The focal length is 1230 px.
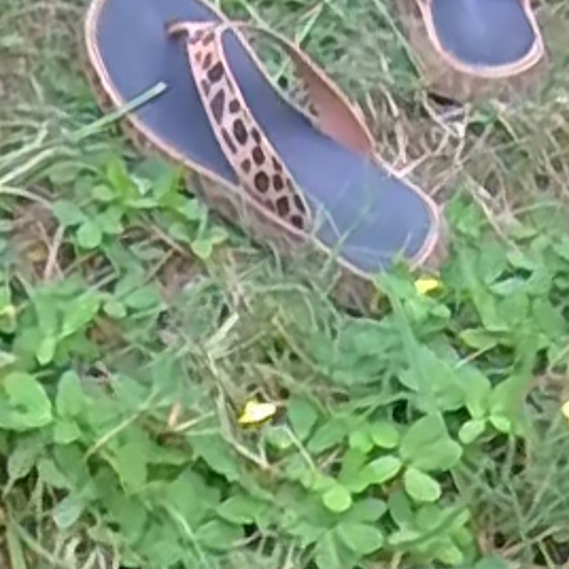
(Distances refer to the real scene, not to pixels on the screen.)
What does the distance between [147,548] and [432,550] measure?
0.13 meters

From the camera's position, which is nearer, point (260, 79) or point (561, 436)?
point (561, 436)

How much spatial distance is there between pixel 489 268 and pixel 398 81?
0.527 ft

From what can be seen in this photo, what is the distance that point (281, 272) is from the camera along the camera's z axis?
27.18 inches

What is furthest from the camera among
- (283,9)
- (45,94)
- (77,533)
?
(283,9)

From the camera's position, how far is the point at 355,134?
28.56 inches

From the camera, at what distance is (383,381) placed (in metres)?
0.63

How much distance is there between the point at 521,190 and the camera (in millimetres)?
753

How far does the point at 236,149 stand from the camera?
687mm

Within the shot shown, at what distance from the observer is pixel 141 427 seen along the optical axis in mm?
599

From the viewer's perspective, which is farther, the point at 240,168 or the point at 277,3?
the point at 277,3

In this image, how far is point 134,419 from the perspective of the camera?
0.60m

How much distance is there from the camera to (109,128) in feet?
2.34

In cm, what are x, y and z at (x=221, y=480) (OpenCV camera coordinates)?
(-3.0, 9.5, 59.7)

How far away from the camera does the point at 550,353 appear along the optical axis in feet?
2.12

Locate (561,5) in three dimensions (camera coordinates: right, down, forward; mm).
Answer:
(191, -193, 845)

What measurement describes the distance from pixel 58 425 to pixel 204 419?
6.9 centimetres

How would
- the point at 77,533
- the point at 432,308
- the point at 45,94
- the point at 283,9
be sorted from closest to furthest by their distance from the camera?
the point at 77,533 → the point at 432,308 → the point at 45,94 → the point at 283,9

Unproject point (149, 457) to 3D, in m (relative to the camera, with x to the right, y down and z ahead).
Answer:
(-0.064, 0.083, 0.593)

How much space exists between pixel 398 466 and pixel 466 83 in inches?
10.61

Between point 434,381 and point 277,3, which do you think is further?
point 277,3

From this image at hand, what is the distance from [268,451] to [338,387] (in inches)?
1.92

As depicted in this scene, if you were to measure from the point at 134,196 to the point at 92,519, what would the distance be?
0.624ft
